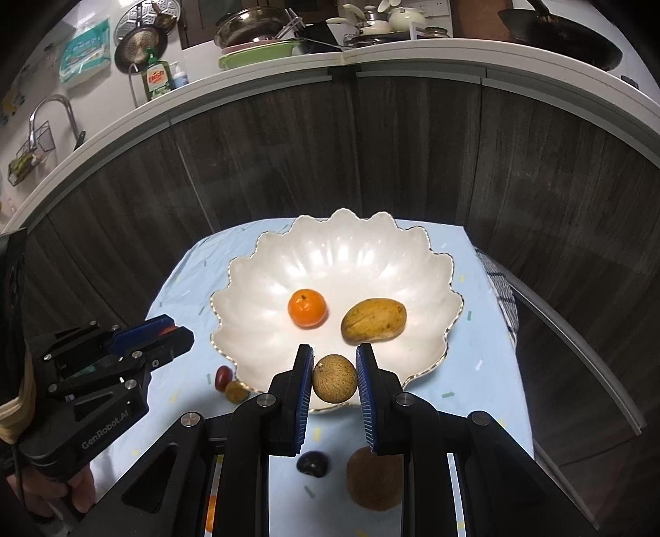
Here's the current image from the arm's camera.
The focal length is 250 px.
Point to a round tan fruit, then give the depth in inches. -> x=334, y=378, 4.1 inches
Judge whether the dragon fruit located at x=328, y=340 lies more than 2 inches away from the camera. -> not in view
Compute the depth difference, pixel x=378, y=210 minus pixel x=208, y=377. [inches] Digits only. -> 16.7
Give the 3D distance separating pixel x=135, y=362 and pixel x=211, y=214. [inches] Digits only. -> 21.0
